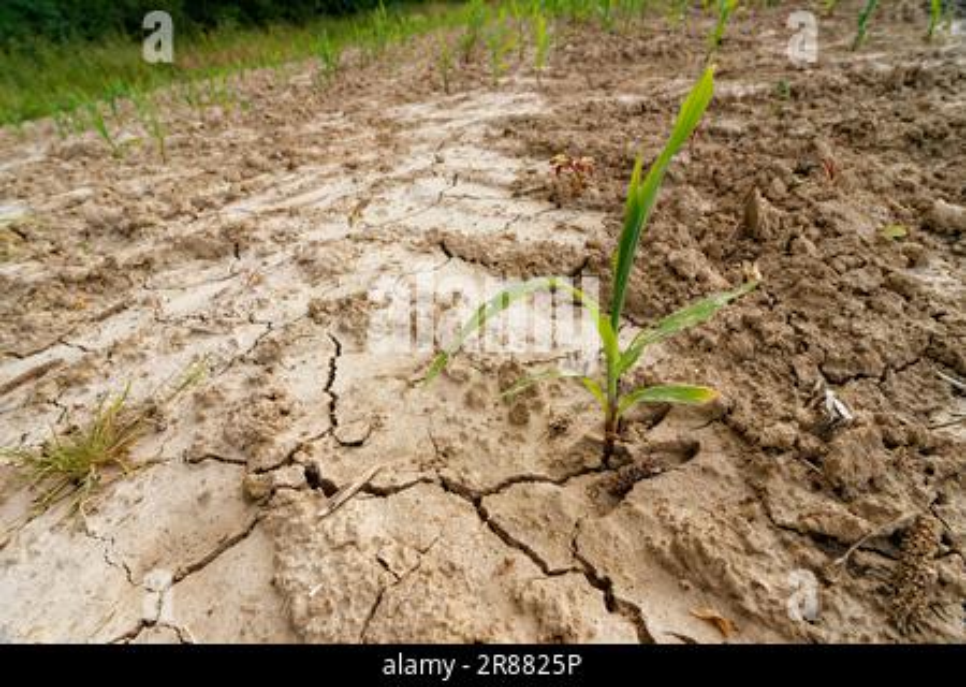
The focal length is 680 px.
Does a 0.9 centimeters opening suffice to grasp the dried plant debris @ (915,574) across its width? Nope
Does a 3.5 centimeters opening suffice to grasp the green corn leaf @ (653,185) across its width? Yep
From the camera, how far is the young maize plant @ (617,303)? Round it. Estimated at 39 centimeters.
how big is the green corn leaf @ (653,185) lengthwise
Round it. I'd put the green corn leaf @ (653,185) at 14 centimeters.
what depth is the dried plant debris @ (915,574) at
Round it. Approximately 35 centimeters.
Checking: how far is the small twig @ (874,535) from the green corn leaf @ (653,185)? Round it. Around 23 centimeters, point to point.
